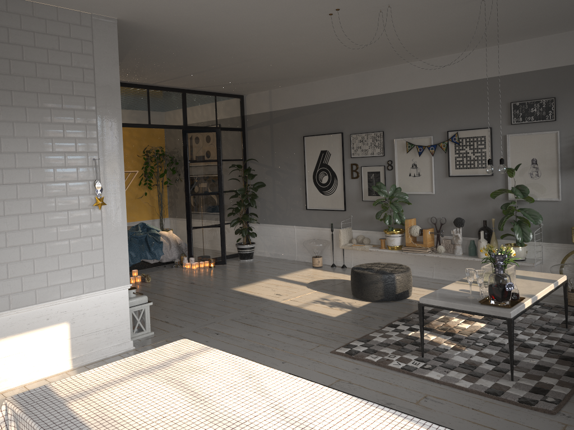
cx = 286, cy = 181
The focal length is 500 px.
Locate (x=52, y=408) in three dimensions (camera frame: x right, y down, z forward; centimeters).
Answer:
(-82, 80, 174)

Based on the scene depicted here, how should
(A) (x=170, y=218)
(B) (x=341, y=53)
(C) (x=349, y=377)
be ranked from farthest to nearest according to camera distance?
(A) (x=170, y=218)
(B) (x=341, y=53)
(C) (x=349, y=377)

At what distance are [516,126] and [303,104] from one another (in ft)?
11.3

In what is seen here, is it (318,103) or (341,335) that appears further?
(318,103)

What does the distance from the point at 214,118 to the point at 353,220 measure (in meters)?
3.08

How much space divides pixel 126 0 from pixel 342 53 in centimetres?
296

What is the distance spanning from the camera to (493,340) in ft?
14.2

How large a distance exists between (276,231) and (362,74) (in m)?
3.16

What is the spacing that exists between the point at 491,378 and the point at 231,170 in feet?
20.5

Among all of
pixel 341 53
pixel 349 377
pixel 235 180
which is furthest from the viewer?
pixel 235 180

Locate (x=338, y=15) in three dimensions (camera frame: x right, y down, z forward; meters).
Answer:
(0.48, -1.55, 4.64)

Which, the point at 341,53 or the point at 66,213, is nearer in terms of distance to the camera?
the point at 66,213

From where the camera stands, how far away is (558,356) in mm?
3914

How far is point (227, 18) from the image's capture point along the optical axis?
459 cm

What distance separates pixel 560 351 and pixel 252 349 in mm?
2552

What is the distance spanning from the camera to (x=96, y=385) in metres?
1.91

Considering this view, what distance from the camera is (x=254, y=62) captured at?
649cm

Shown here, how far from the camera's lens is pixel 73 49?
13.6ft

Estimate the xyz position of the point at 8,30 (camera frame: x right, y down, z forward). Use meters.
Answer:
(-2.14, -1.15, 3.80)

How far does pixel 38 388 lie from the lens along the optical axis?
6.23 feet

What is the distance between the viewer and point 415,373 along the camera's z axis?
3.70m

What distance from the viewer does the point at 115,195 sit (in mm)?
4413

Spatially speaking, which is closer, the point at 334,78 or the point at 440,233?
the point at 440,233
